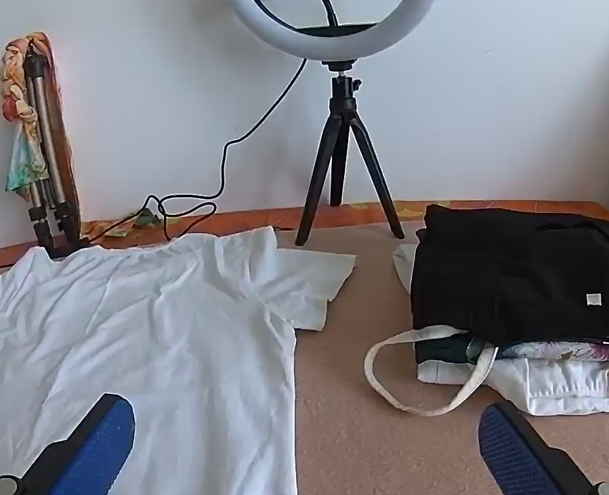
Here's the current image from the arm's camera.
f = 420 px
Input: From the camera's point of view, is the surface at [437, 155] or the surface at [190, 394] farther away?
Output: the surface at [437, 155]
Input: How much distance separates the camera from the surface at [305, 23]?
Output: Roughly 19.9 inches.
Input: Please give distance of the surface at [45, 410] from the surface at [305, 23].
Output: It comes to 21.1 inches.
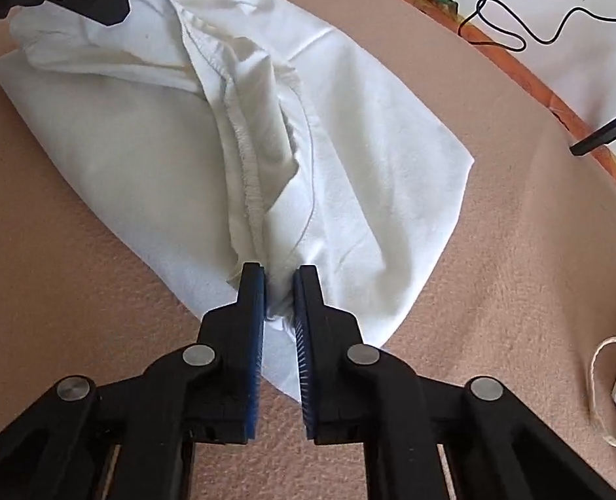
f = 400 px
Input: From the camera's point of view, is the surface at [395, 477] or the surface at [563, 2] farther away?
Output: the surface at [563, 2]
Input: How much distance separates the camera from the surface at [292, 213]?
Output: Roughly 5.2 inches.
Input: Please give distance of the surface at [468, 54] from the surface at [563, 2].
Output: It comes to 6.8 inches.
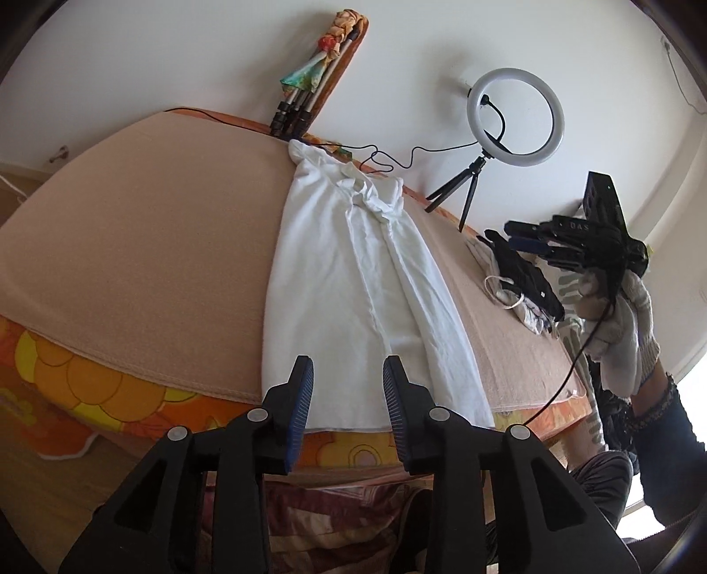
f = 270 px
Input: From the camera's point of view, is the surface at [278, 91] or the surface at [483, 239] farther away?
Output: the surface at [483, 239]
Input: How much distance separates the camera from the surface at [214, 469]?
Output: Roughly 2.4 inches.
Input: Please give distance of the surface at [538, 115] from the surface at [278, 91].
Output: It comes to 28.1 inches.
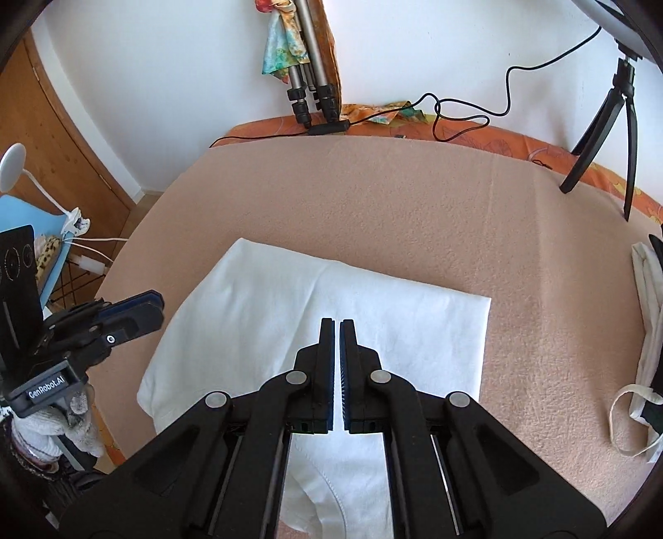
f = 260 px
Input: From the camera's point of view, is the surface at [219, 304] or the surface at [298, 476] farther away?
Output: the surface at [219, 304]
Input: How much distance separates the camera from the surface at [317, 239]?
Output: Roughly 9.5 inches.
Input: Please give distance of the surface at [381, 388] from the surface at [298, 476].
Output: It comes to 4.9 inches.
